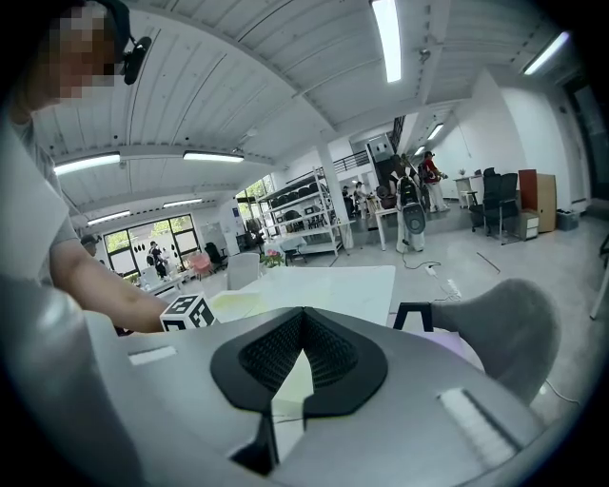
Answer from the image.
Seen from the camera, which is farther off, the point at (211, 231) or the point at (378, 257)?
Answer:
the point at (211, 231)
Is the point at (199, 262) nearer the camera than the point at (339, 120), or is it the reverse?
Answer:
the point at (339, 120)
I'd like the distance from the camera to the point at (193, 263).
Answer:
about 4.14 m
